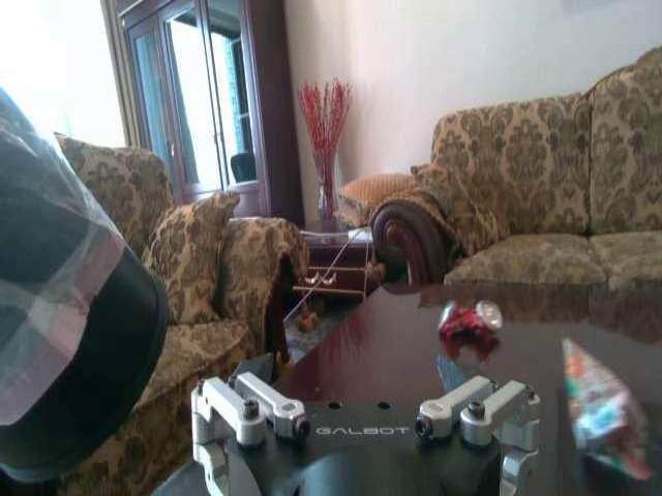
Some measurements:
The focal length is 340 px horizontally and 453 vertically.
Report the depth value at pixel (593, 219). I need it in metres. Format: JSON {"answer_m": 1.49}
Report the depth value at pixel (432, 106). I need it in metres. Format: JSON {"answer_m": 2.12}
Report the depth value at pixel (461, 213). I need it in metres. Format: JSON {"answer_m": 1.41}
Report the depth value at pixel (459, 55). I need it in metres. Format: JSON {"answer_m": 2.00}
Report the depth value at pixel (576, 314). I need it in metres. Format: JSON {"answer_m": 0.66}
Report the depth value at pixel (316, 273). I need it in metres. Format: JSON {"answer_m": 1.77}
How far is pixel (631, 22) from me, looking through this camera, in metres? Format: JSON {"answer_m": 1.61}
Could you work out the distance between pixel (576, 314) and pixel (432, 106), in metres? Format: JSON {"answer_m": 1.67}
